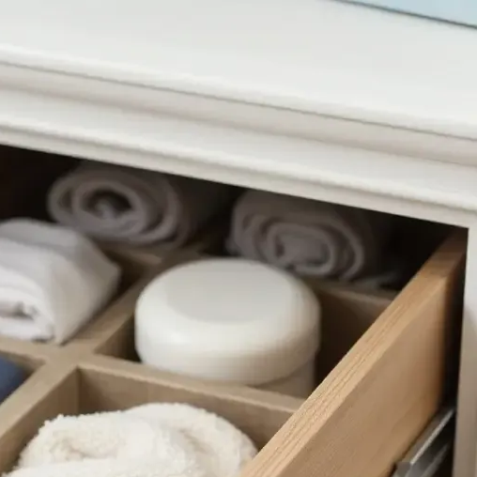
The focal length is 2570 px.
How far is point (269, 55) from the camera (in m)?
1.233
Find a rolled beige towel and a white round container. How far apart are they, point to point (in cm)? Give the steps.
Rolled beige towel: pixel (135, 205), depth ~ 142.5 cm
White round container: pixel (231, 325), depth ~ 129.9 cm
Difference in the image plane ~ 8.5 cm
Depth difference = 142.5 - 129.9 = 12.6 cm
Total distance = sqrt(difference in the image plane**2 + depth difference**2) = sqrt(8.5**2 + 12.6**2) = 15.2 cm
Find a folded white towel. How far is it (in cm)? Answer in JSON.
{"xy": [135, 462], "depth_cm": 121.9}
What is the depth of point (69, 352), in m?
1.325
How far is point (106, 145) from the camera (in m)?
1.264
